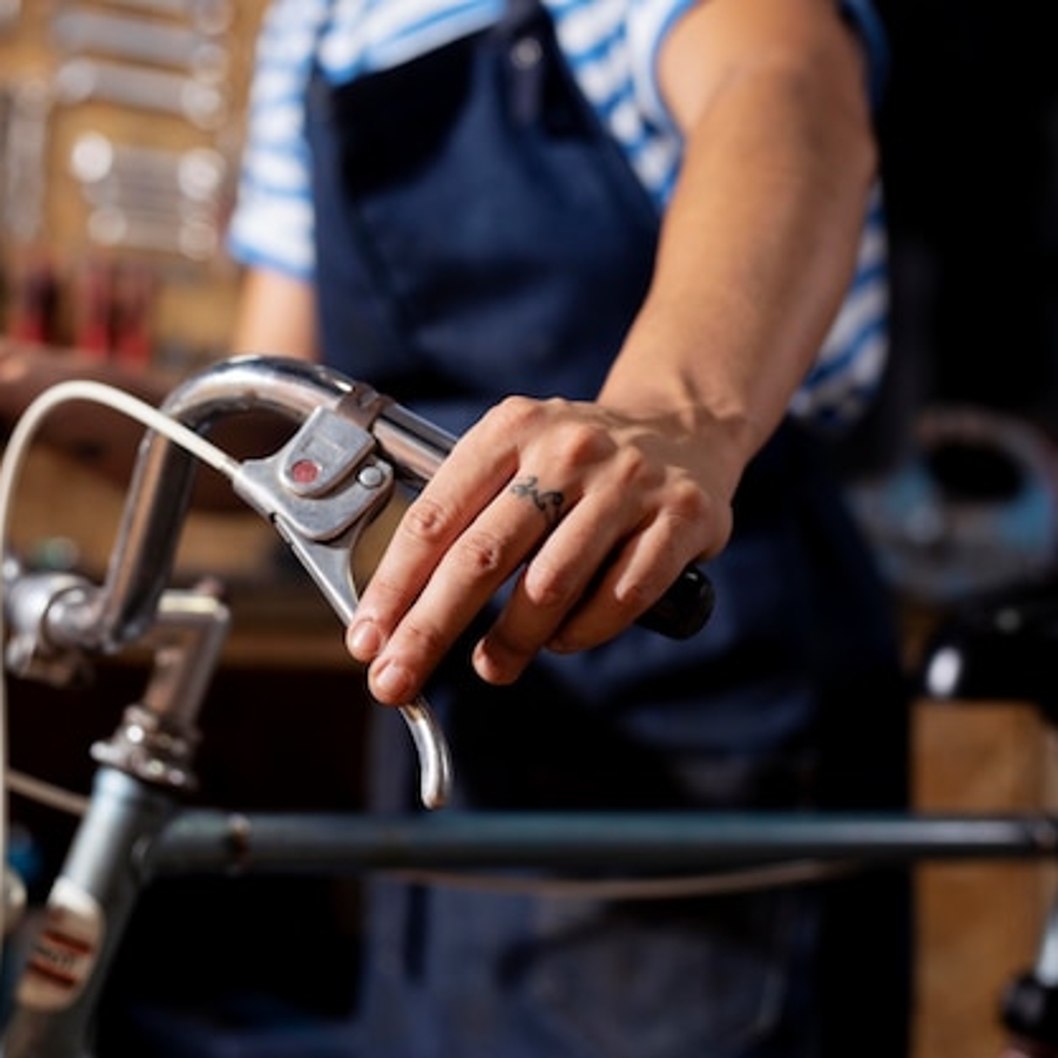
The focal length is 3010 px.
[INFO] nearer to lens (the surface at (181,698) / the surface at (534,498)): the surface at (534,498)
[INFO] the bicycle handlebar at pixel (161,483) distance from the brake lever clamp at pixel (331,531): 18.0 cm
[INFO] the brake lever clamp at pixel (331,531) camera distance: 110.7 cm
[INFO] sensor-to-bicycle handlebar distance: 127.2 cm
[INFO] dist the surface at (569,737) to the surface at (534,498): 69.4 cm
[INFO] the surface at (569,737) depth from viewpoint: 173.9 cm
